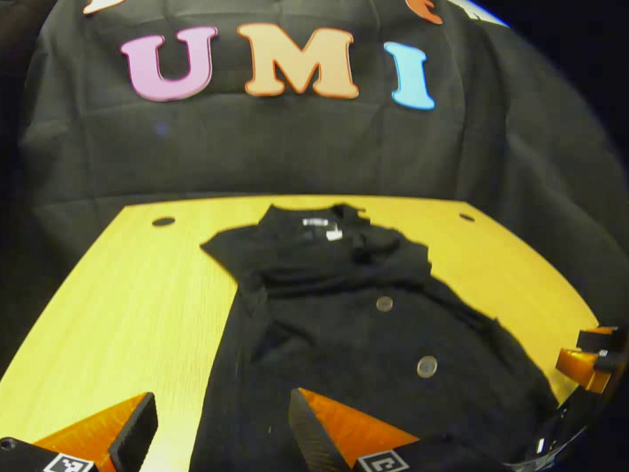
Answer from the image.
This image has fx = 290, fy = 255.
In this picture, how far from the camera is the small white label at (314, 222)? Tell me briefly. About 537 mm.
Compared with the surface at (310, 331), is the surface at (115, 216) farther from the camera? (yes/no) yes
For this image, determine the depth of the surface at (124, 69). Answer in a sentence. It's 550 mm away.
